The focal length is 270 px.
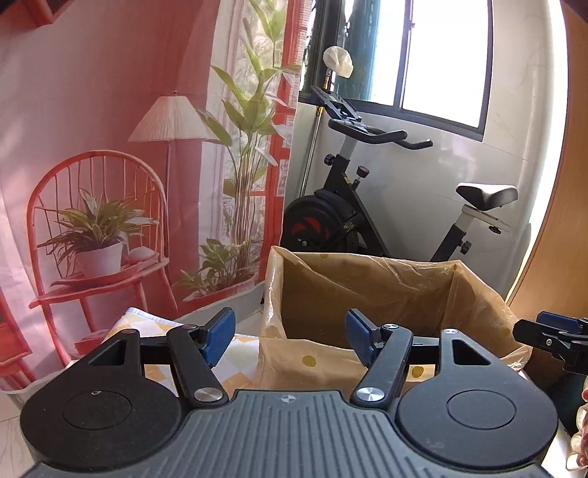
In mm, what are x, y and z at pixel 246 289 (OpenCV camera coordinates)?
(-171, 167, 1111)

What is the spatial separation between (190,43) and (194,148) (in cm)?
30.3

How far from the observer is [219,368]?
41.7cm

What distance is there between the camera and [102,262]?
0.608m

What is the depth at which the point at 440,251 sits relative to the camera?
3.026ft

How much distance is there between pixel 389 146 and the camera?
1.222 meters

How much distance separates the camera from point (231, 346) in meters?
0.469

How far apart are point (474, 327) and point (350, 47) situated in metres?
1.689

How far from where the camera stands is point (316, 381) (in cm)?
18.9

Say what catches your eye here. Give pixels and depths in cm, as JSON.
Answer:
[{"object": "yellow-and-white checked cloth", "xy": [235, 353], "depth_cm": 45.5}, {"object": "loose plastic liner", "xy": [274, 294], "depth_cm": 26.9}]

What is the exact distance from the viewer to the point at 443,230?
3.693ft

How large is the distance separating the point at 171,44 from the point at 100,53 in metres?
0.188

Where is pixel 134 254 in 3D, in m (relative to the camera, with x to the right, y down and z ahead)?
(-0.427, 0.017, 0.681)

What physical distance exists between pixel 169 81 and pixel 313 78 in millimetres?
1182

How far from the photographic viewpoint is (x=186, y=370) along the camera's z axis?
69 millimetres

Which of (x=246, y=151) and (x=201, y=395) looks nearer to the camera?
(x=201, y=395)

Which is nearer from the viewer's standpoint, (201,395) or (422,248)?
(201,395)

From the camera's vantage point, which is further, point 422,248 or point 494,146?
point 422,248
